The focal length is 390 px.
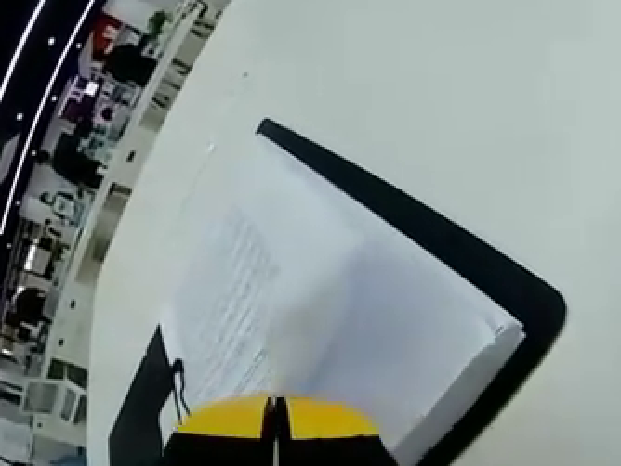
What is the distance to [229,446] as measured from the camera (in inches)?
3.04

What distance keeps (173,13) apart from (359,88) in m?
5.63

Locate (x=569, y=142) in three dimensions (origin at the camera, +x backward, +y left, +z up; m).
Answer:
(-0.121, -0.098, 0.033)

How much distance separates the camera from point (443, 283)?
0.14m

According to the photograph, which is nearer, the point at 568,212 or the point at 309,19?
the point at 568,212

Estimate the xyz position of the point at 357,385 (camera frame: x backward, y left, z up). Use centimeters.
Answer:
(-14.9, -2.0, -6.1)

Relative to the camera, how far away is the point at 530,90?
14.1cm

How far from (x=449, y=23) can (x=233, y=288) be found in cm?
22.3

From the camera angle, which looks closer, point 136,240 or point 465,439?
point 465,439

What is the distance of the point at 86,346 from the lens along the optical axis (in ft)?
7.90

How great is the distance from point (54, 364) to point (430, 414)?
343.3 centimetres

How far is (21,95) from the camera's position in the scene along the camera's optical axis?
474.3 centimetres

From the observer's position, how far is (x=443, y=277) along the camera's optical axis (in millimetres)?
139

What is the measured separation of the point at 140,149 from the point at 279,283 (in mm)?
2259

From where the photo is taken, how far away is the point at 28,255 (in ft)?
15.63

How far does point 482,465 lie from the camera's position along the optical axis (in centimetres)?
10.7

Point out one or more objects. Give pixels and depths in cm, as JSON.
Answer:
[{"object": "pages", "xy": [300, 296], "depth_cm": 20.5}]

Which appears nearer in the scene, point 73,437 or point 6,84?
point 73,437
